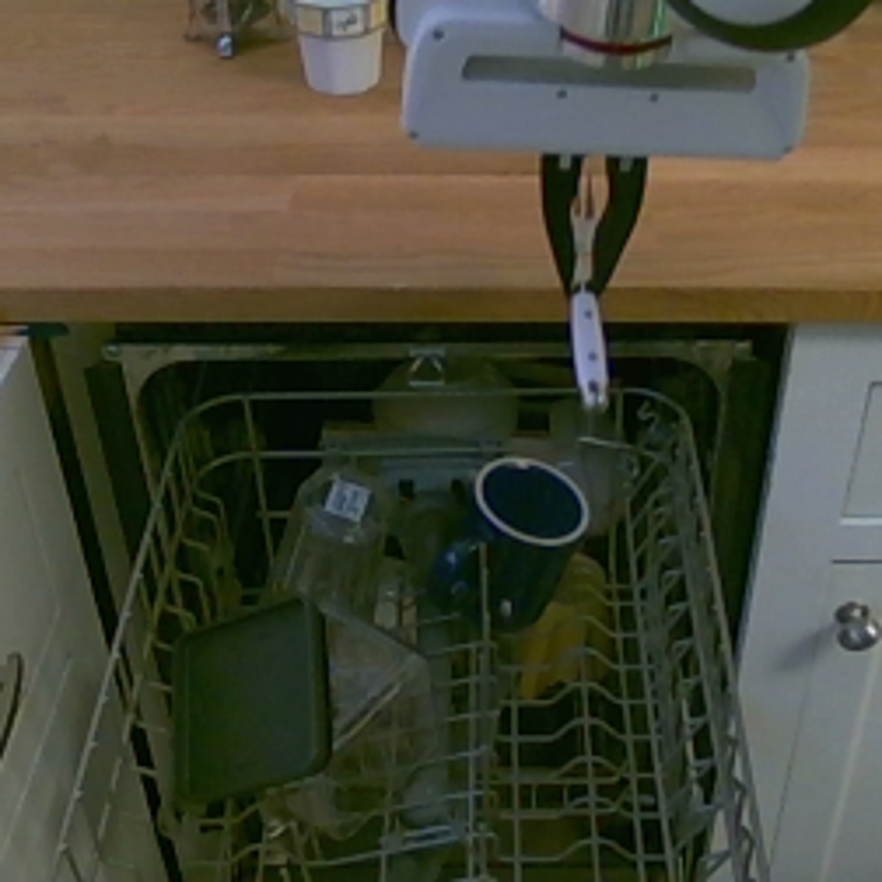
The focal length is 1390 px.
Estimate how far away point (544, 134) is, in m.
0.70
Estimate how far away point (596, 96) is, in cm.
68.3
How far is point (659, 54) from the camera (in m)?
0.67
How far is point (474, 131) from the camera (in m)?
0.70
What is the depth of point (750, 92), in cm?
68.4
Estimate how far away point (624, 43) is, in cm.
64.9
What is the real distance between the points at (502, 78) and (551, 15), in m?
0.04
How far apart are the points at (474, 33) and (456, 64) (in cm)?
1.9
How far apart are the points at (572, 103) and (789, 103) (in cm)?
10.7
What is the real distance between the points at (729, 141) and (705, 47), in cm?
5.8
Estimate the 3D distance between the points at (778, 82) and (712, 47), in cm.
4.1
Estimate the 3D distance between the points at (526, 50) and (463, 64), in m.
0.03
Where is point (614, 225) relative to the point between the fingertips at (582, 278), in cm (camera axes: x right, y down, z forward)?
1.4, -2.4, -3.8
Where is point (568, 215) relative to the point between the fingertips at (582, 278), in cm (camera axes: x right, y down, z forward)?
-1.1, -2.9, -4.3
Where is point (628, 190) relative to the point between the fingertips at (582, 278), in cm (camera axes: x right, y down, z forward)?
2.0, -4.0, -5.4
